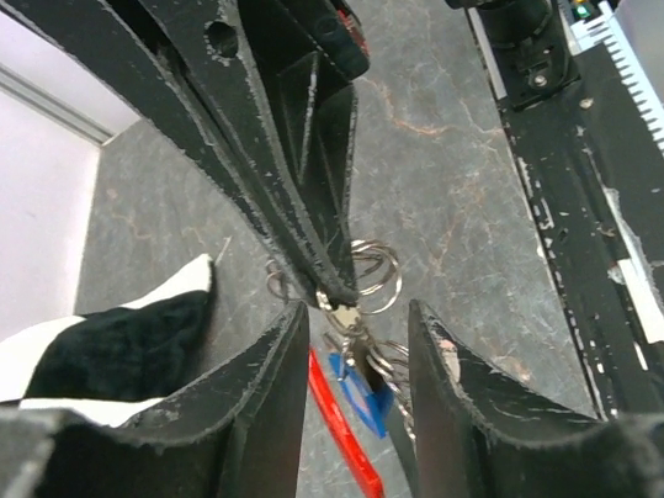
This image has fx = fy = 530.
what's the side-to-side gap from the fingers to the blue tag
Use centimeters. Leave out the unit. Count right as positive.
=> 0.4
